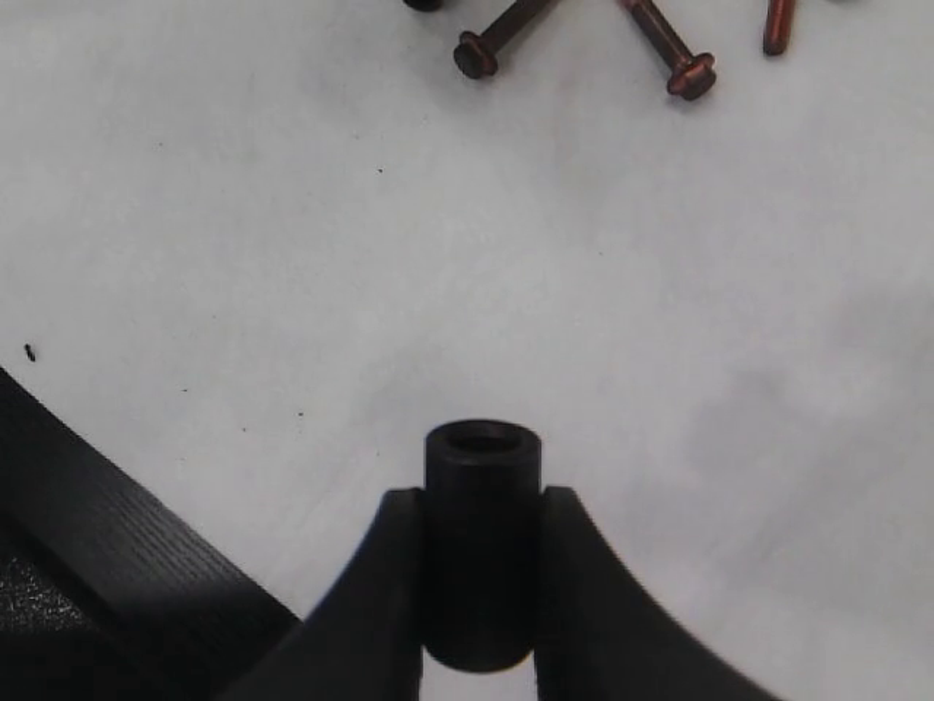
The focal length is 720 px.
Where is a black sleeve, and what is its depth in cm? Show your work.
Pixel: (483, 548)
Edge pixels: (482, 419), (482, 672)
Apparent size = 672 - 419 = 253 px
Actual size ≈ 3.7 cm
Depth = focal length * actual size / apparent size = 720 * 3.7 / 253 = 10.5 cm
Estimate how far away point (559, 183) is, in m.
0.294
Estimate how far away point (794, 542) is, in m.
0.267
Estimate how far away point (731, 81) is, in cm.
29.3
